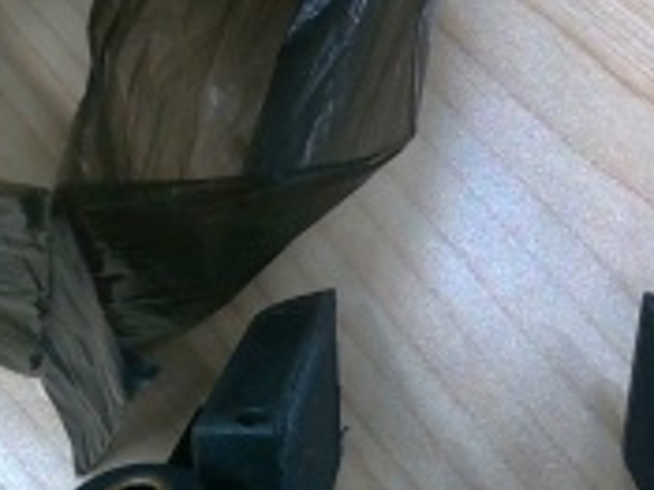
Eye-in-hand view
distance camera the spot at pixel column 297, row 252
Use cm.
Maybe 12.2 centimetres.
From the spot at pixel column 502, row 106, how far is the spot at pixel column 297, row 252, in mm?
roughly 41 millimetres
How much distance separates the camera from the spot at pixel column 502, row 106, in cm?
Close to 13.1 centimetres.
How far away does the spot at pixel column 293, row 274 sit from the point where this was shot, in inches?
4.7 inches or so.
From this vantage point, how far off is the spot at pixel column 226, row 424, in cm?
It's 7.0 centimetres away.
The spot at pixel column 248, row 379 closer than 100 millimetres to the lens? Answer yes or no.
yes
